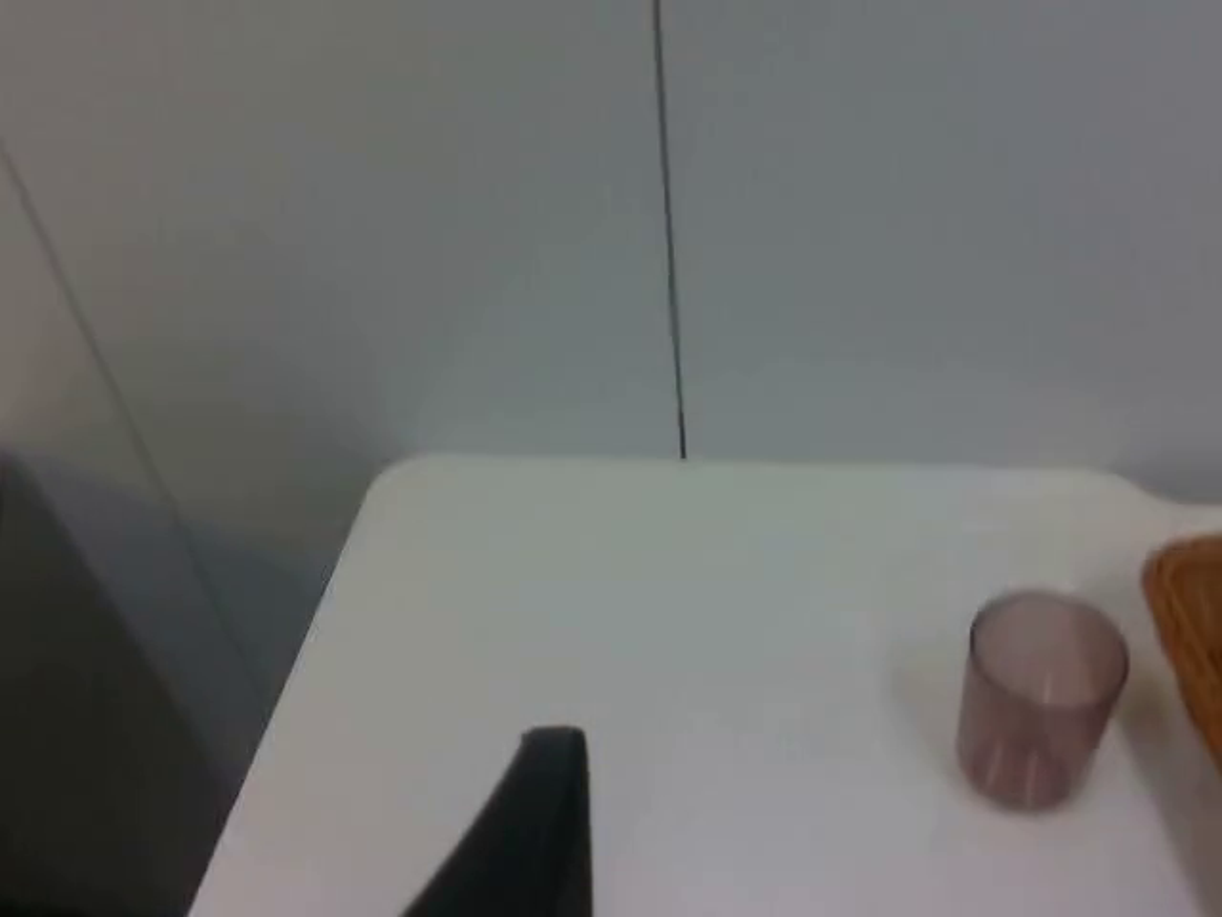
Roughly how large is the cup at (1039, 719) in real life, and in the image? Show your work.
True size ≈ 10.8 cm
Edges: (1028, 811), (1056, 595)
Size in the image = √((1056 - 1028)² + (811 - 595)²) = 218 px
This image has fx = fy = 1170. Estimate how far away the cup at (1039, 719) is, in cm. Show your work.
Distance from the camera = focal length × true size / size in the image = 1170 × 10.8 / 218 = 58.0 cm
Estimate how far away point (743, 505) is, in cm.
75.3
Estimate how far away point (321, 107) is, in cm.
64.2
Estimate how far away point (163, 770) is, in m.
1.147
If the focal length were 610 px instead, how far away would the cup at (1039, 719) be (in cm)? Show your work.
Distance from the camera = focal length × true size / size in the image = 610 × 10.8 / 218 = 30.2 cm
